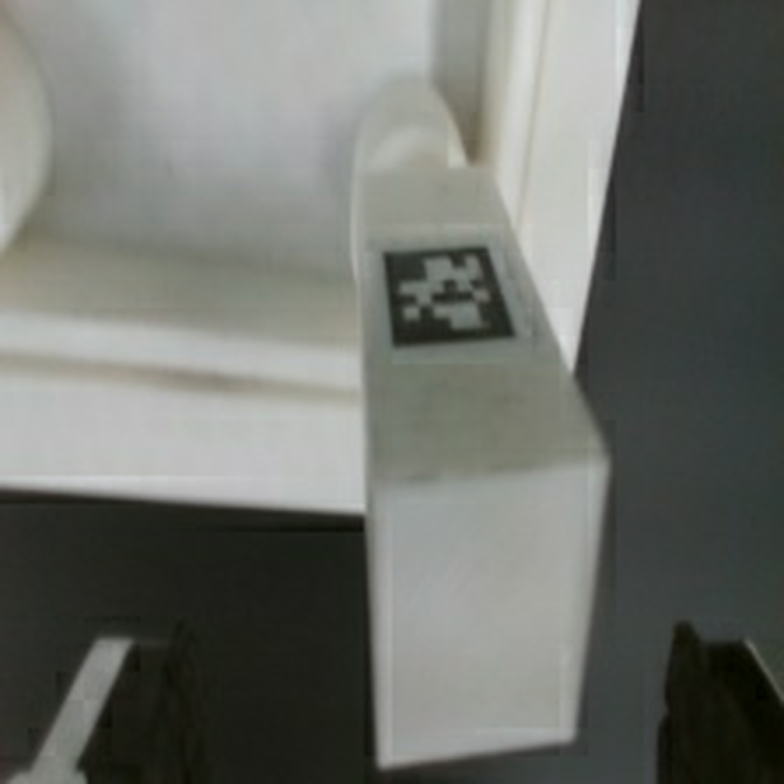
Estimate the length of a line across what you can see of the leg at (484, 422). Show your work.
Real size ≈ 2.8 cm
Edge pixels: (370, 428), (590, 418)
Size in the image = √((590 − 370)² + (428 − 418)²) = 220 px
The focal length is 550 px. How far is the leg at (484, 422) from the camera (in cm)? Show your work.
Depth = focal length × real size ÷ size in the image = 550 × 2.8 ÷ 220 = 7.0 cm
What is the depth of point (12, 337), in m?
0.141
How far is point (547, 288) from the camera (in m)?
0.147
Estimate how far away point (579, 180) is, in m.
0.139
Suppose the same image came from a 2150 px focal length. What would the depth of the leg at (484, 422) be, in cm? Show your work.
Depth = focal length × real size ÷ size in the image = 2150 × 2.8 ÷ 220 = 27.4 cm
